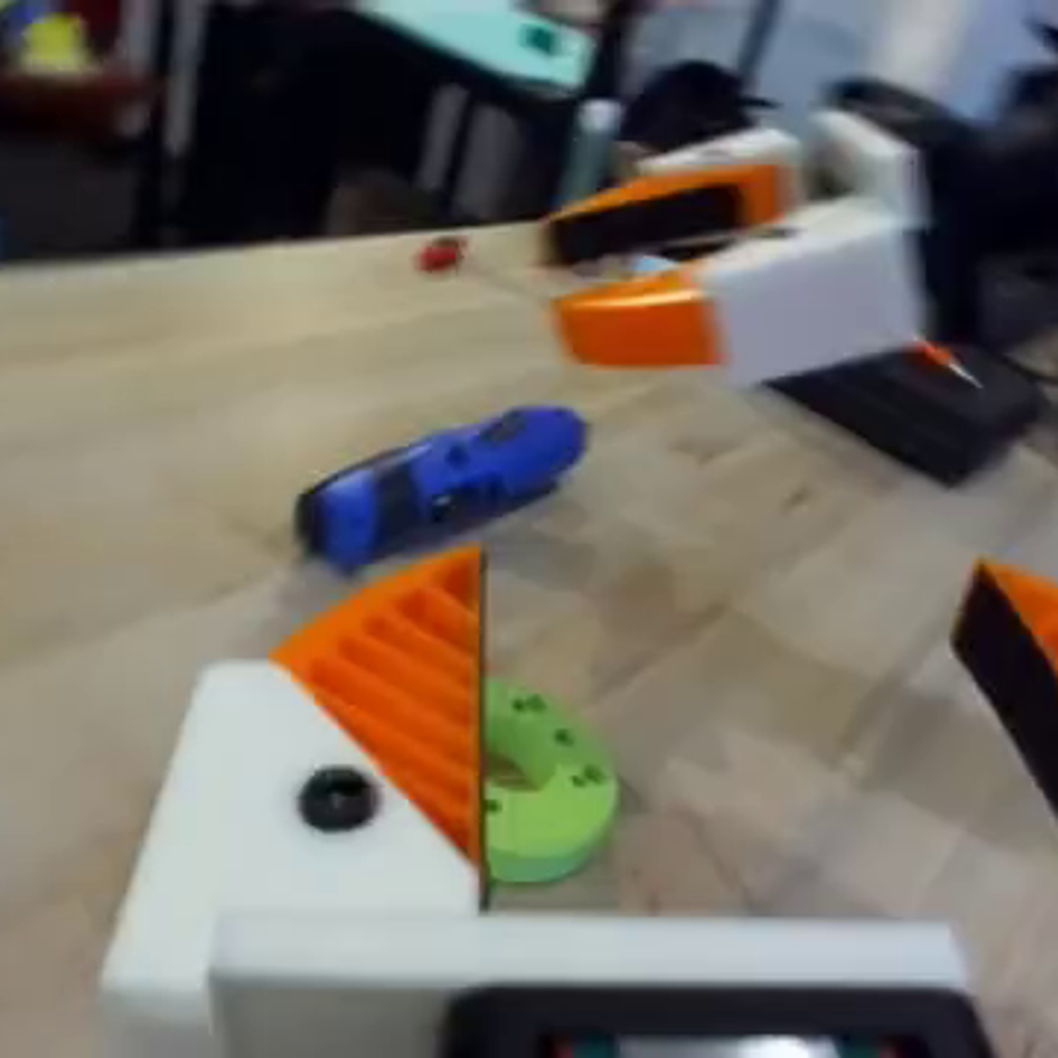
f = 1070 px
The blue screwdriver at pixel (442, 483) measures 5.1 cm across.
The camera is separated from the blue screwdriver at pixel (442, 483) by 51.2 cm.
